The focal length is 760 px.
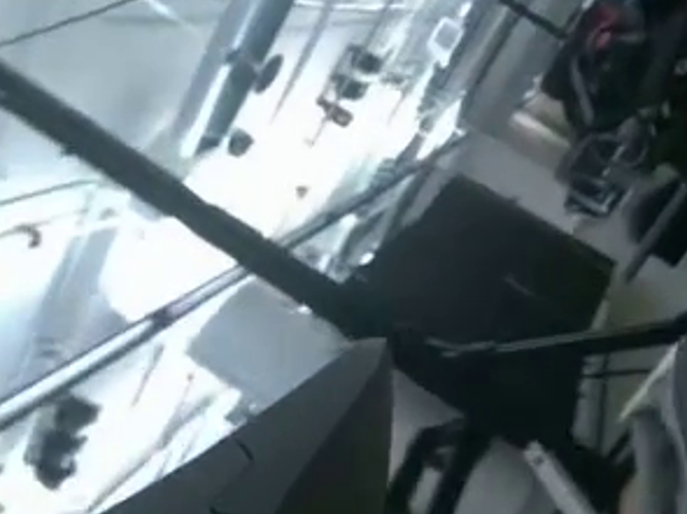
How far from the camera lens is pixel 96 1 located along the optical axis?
342.7cm

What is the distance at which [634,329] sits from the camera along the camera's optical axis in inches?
29.16

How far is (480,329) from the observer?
184.70 inches

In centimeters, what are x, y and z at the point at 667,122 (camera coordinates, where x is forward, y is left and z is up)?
(56.8, -25.7, 10.7)

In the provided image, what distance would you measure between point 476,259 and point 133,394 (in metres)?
2.327

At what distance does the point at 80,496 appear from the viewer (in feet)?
14.095

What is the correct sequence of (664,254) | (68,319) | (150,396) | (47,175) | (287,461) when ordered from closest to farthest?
(287,461) → (664,254) → (47,175) → (68,319) → (150,396)

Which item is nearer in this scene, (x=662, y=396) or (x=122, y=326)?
(x=662, y=396)

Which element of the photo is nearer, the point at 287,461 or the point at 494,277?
the point at 287,461

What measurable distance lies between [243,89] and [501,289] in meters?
2.103

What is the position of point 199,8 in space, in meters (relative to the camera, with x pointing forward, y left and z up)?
(4.017, 0.725, 1.285)

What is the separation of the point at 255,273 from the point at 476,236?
4617 mm

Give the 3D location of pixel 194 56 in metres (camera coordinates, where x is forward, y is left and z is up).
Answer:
(4.234, 0.786, 1.085)

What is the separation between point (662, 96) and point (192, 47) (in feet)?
12.936

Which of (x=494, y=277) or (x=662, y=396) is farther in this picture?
(x=494, y=277)

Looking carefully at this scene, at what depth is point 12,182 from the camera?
142.09 inches

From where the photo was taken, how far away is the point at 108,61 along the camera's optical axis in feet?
12.080

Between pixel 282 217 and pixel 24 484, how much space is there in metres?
2.050

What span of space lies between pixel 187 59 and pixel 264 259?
3.587 m

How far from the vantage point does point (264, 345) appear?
4.851 m

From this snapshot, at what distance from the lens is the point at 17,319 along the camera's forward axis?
4069 mm

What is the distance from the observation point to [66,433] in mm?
4228

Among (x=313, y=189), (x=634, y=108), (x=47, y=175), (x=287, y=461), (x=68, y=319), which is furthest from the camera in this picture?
(x=313, y=189)
